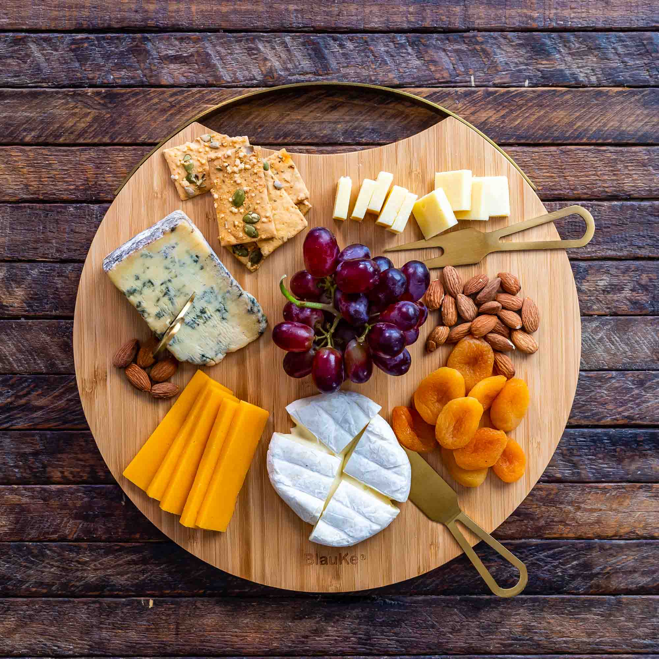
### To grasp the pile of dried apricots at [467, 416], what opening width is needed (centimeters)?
9.7 cm

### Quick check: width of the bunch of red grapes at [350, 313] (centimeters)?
10.5 cm

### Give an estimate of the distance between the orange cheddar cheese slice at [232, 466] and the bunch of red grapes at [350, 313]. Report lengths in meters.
0.140 m

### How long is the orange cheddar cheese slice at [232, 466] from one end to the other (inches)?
3.6 in

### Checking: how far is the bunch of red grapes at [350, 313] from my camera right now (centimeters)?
44.3 cm

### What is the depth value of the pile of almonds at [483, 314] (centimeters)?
50.4 cm

